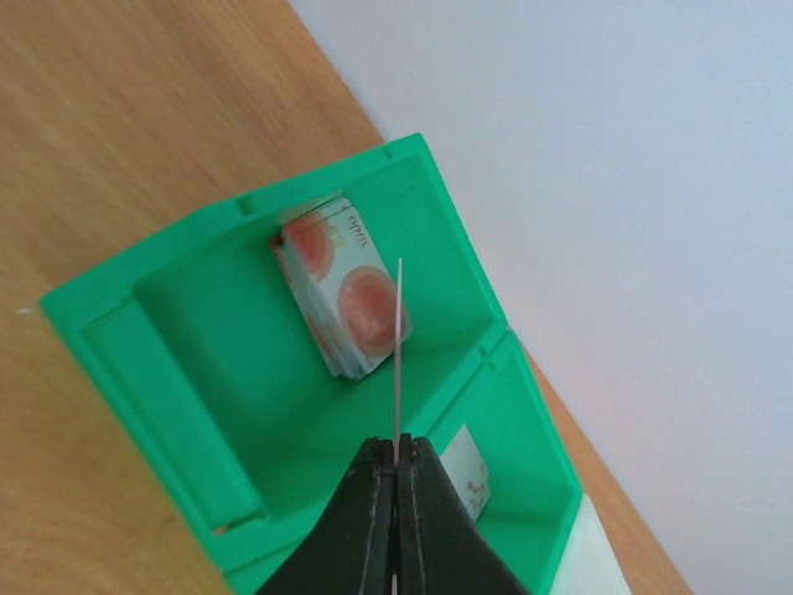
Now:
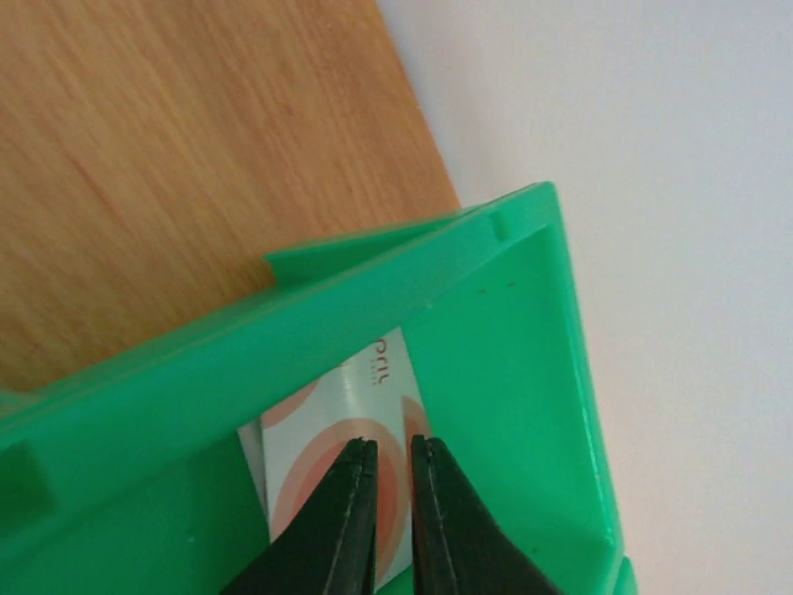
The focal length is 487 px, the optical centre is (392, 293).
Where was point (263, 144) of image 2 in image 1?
[276, 145]
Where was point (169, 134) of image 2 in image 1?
[231, 145]
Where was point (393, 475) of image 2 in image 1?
[374, 304]
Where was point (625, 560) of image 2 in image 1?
[507, 329]
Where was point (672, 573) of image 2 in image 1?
[617, 414]
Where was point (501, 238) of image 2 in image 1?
[389, 157]
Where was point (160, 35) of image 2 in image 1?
[219, 98]
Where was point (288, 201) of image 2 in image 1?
[294, 173]
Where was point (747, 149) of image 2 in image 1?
[542, 98]
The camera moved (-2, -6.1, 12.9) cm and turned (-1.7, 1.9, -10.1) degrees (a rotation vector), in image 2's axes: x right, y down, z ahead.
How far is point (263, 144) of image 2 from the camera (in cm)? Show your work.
Same point in image 1: (276, 145)
Lens distortion: small
Without the rotation = (276, 145) rotated by (1.7, -1.9, 10.1) degrees = (287, 108)
Disparity in y = 108 - 144 = -36 px
Pixels from centre = 108 - 293 = -185 px
Depth = (focal length · move down - pixels from centre · move ahead) / disparity = (487 · (-6.1) - (-185) · 12.9) / (-36) = (-2970.7 - (-2386.5)) / (-36) = -584.2 / (-36) = 16.2 cm
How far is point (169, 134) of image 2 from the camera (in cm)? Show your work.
Same point in image 1: (231, 145)
Lens distortion: small
Without the rotation = (231, 145) rotated by (1.7, -1.9, 10.1) degrees = (242, 99)
Disparity in x = 242 - 169 = 73 px
Pixels from centre = 242 - 392 = -150 px
Depth = (focal length · move right - pixels from centre · move ahead) / disparity = (487 · (-2) - (-150) · 12.9) / 73 = (-974 - (-1935)) / 73 = 961 / 73 = 13.2 cm
